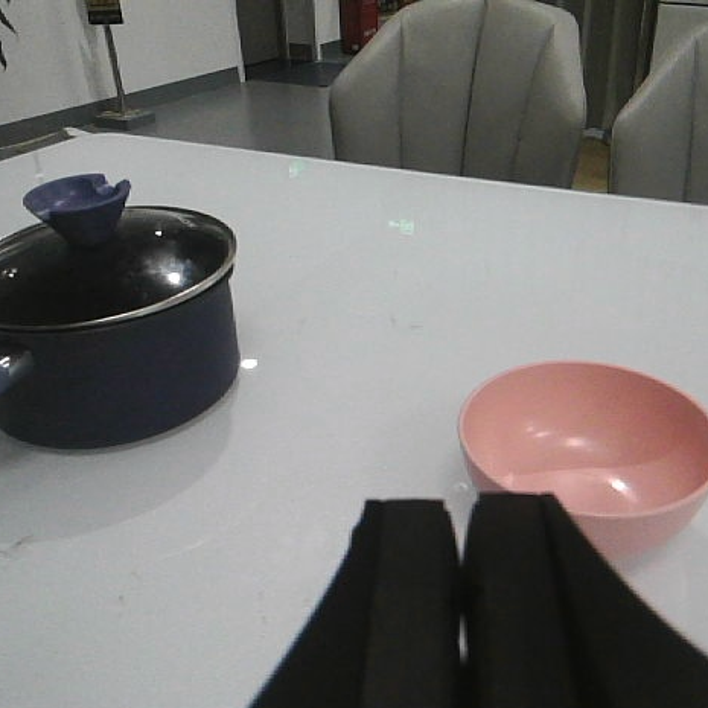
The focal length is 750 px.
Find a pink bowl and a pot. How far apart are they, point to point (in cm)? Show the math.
Pink bowl: at (597, 434), depth ~ 44.4 cm
Pot: at (101, 338), depth ~ 42.2 cm
Difference in the image plane ~ 28.8 cm
Depth difference = 44.4 - 42.2 = 2.2 cm
Straight-line distance = sqrt(difference in the image plane**2 + depth difference**2) = sqrt(28.8**2 + 2.2**2) = 28.9 cm
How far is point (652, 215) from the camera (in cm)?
83.7
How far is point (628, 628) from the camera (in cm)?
8.1
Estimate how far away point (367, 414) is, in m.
0.498
